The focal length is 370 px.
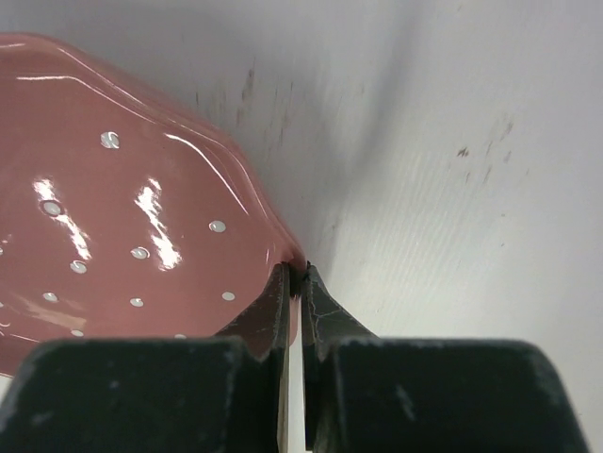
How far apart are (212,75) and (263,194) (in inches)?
1.97

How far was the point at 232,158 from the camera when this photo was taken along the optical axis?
134 mm

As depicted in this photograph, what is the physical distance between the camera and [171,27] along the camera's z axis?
0.439ft

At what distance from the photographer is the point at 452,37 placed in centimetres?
13.4

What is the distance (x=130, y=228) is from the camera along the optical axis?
0.149 meters

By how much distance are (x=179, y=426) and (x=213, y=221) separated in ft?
0.396

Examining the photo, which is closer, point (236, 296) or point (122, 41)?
point (122, 41)

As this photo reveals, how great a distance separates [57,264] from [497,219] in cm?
20.1

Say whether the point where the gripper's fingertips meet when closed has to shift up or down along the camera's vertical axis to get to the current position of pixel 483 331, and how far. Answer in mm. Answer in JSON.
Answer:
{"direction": "down", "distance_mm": 42}

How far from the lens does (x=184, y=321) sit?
17.6 cm

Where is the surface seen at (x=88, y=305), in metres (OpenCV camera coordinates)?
(-0.101, 0.037, 0.172)

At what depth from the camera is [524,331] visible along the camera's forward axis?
0.205 m

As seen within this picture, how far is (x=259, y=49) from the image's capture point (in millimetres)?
137

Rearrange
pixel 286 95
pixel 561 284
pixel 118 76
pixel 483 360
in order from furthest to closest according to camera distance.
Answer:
pixel 561 284
pixel 286 95
pixel 118 76
pixel 483 360

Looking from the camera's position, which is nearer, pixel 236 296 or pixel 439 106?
pixel 439 106

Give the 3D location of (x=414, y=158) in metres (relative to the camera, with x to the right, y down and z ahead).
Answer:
(0.048, -0.030, 0.156)

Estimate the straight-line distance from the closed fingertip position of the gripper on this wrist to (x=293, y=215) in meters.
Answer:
0.031

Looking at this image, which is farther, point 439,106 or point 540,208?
point 540,208

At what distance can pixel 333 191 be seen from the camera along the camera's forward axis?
0.165 metres

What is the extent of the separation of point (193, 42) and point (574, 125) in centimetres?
15.5

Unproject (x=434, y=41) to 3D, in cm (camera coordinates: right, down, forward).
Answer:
(4.9, -6.8, 13.4)

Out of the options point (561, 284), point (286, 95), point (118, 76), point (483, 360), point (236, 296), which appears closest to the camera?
point (483, 360)

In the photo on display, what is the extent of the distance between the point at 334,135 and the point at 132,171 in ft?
0.262

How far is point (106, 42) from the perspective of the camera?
13.7 centimetres

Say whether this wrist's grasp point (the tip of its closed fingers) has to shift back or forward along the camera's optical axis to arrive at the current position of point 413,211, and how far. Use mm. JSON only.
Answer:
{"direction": "forward", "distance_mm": 20}

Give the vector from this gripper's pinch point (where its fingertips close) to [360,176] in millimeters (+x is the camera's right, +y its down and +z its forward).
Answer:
(28, -39, 12)

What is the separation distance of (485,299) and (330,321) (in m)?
0.141
